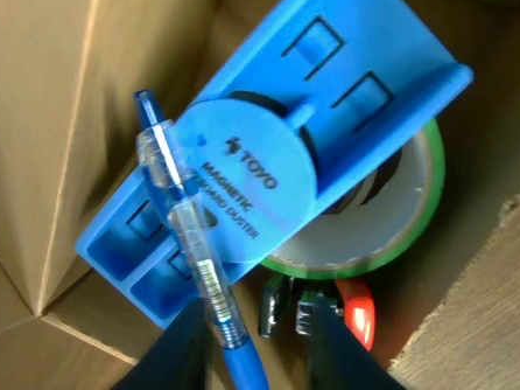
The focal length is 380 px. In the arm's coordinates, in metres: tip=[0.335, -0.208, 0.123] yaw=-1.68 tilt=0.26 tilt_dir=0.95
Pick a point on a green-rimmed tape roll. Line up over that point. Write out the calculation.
Green-rimmed tape roll: pixel (349, 242)
Spot straight below the gripper: (282, 255)
Offset right in the picture ~ 0.021 m
Offset up in the picture ~ -0.010 m (measured in the arm's xy plane; from this camera angle, the point appears above the landing spot)
Picture right, in the arm's axes = (cos(yaw), sin(yaw)) = (cos(-1.68), sin(-1.68)) = (-0.109, -0.994)
Picture up, in the arm's axes = (-sin(yaw), cos(yaw)) = (0.994, -0.109)
Move = offset right * picture right + offset up * picture up = 0.021 * (-0.109, -0.994) + (-0.010) * (0.994, -0.109) = (-0.012, -0.020) m
Goal = tip + move = (0.335, -0.208) + (-0.012, -0.020) = (0.323, -0.228) m
Length of the move = sqrt((-0.012)**2 + (-0.020)**2) = 0.023 m
Lined up before the move (within 0.02 m)? 0.023 >= 0.02, so no
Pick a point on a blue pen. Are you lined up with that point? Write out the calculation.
Blue pen: pixel (175, 196)
Spot straight below the gripper: (282, 255)
Offset right in the picture ~ -0.032 m
Offset up in the picture ~ 0.022 m
Picture right, in the arm's axes = (cos(yaw), sin(yaw)) = (cos(-1.68), sin(-1.68)) = (-0.109, -0.994)
Picture up, in the arm's axes = (-sin(yaw), cos(yaw)) = (0.994, -0.109)
Move = offset right * picture right + offset up * picture up = -0.032 * (-0.109, -0.994) + 0.022 * (0.994, -0.109) = (0.025, 0.029) m
Goal = tip + move = (0.335, -0.208) + (0.025, 0.029) = (0.360, -0.179) m
Length of the move = sqrt(0.025**2 + 0.029**2) = 0.038 m
Lined up (within 0.02 m)? 0.038 >= 0.02, so no
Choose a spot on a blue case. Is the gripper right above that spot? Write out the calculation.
Blue case: pixel (341, 75)
Spot straight below the gripper: (282, 255)
Offset right in the picture ~ 0.014 m
Offset up in the picture ~ 0.056 m
Picture right, in the arm's axes = (cos(yaw), sin(yaw)) = (cos(-1.68), sin(-1.68)) = (-0.109, -0.994)
Picture up, in the arm's axes = (-sin(yaw), cos(yaw)) = (0.994, -0.109)
Move = offset right * picture right + offset up * picture up = 0.014 * (-0.109, -0.994) + 0.056 * (0.994, -0.109) = (0.054, -0.020) m
Goal = tip + move = (0.335, -0.208) + (0.054, -0.020) = (0.389, -0.228) m
Length of the move = sqrt(0.054**2 + (-0.020)**2) = 0.058 m
Lined up (within 0.02 m)? 0.058 >= 0.02, so no
